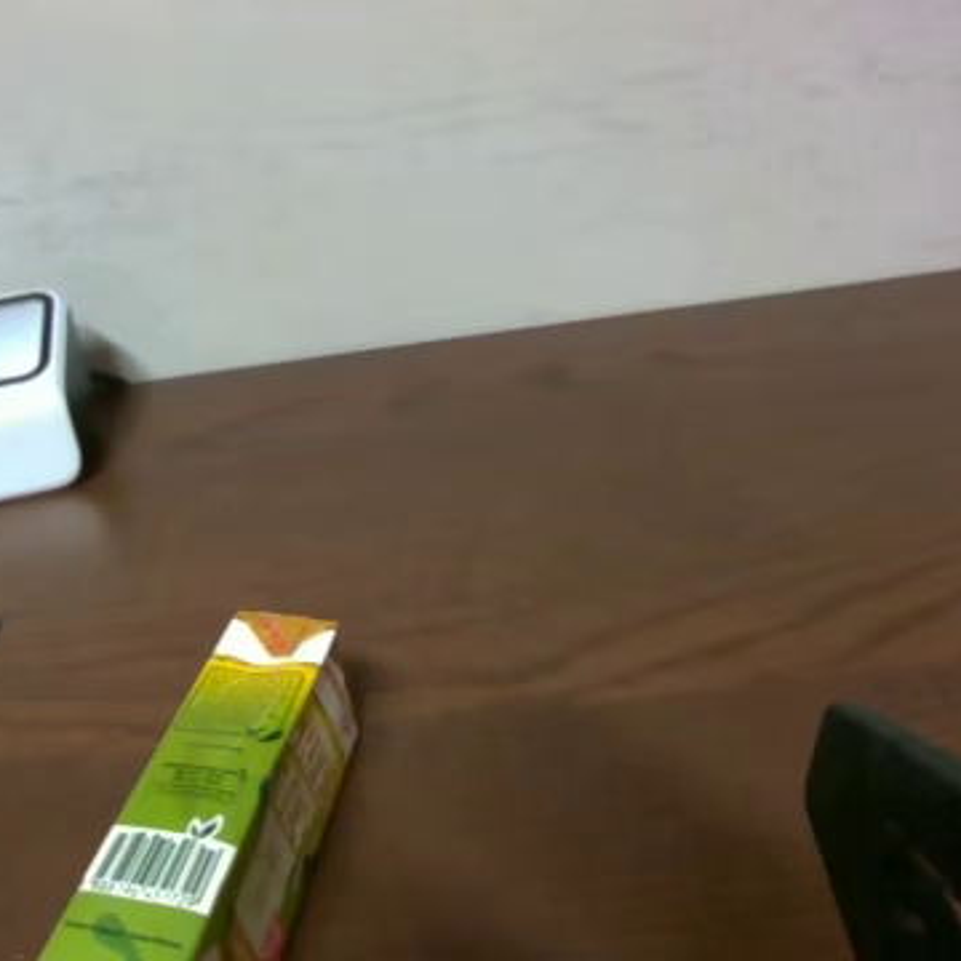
Measured across, the barcode @ column 156, row 866 comes to 1.8 cm.
Looking through the camera, the barcode @ column 156, row 866 is about 21.8 cm away.
